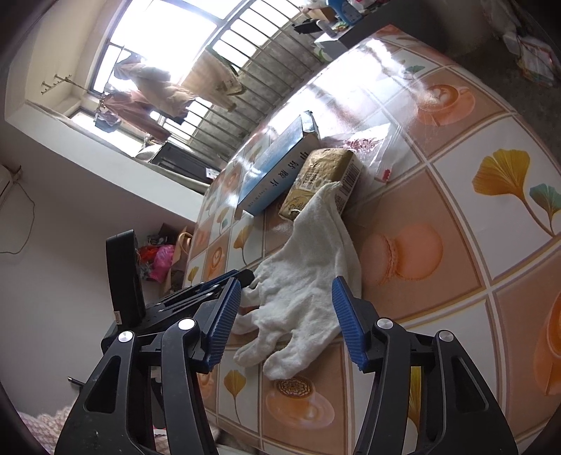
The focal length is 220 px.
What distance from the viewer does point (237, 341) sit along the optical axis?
227 millimetres

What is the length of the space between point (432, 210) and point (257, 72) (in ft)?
7.980

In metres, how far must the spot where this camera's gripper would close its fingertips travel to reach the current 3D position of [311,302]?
0.041

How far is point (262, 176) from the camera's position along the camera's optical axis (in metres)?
0.253

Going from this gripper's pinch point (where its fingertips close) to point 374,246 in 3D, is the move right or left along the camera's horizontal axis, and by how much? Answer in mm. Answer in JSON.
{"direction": "right", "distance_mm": 63}

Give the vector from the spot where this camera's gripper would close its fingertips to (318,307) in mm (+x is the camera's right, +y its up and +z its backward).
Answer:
(23, -21, -26)

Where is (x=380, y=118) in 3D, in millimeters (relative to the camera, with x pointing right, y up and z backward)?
(99, 120, -190)

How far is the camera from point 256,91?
2009 millimetres

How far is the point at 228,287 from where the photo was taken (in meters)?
0.107

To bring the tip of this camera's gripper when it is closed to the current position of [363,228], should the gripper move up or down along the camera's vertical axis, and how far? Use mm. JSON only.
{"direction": "up", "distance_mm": 39}

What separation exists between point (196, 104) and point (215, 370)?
2.664m

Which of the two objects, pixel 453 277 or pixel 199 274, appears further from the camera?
pixel 199 274

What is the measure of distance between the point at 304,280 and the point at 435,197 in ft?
0.404

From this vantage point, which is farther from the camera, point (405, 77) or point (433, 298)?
point (405, 77)

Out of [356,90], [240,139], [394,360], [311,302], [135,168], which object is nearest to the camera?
[394,360]

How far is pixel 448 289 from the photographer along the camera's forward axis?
0.096m

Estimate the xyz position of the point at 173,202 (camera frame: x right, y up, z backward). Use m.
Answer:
(-0.819, 0.213, -1.394)

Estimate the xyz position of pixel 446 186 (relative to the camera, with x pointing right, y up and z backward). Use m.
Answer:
(0.111, 0.032, -0.117)

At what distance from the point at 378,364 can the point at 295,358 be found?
0.317 feet

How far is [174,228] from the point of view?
1.464 m

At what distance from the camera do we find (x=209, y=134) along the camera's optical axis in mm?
2411

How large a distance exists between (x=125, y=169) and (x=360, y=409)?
67.77 inches

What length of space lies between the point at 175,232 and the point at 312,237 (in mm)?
1586

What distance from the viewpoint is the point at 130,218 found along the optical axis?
4.288ft

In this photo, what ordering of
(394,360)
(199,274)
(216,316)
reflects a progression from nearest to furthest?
(394,360) < (216,316) < (199,274)

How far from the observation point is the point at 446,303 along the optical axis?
0.308 ft

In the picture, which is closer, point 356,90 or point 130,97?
point 356,90
